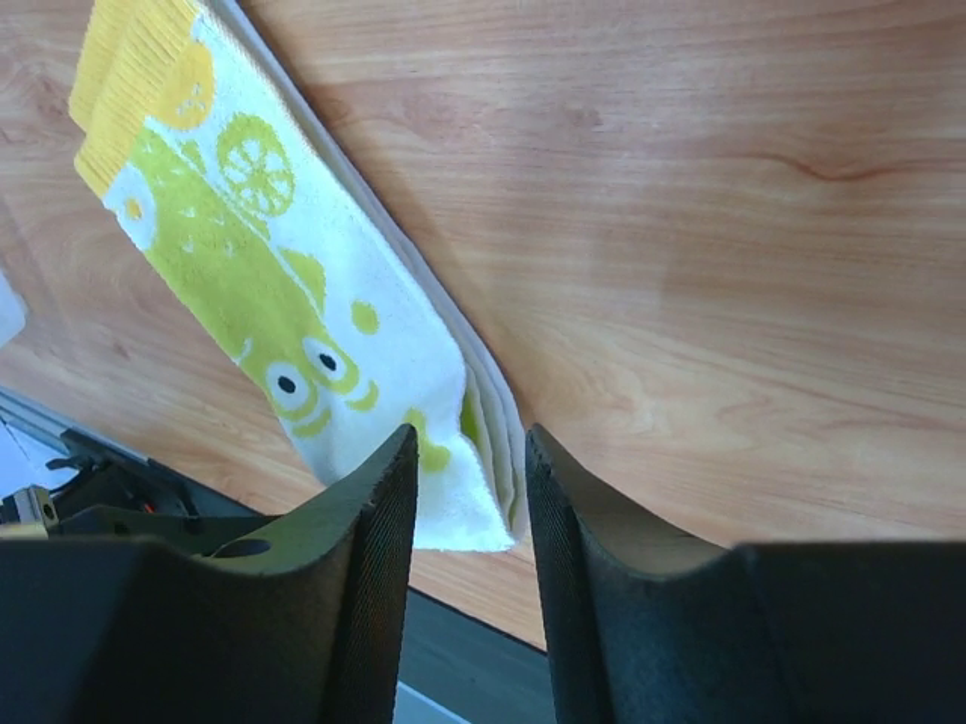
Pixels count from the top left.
Give the horizontal offset in the image from the fingertips to the towel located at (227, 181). Answer in mm. Digits only. Use signs: + is right.
-92

How far past the fingertips, in the pointing direction, is the towel? Answer in mm. Digits only.
110

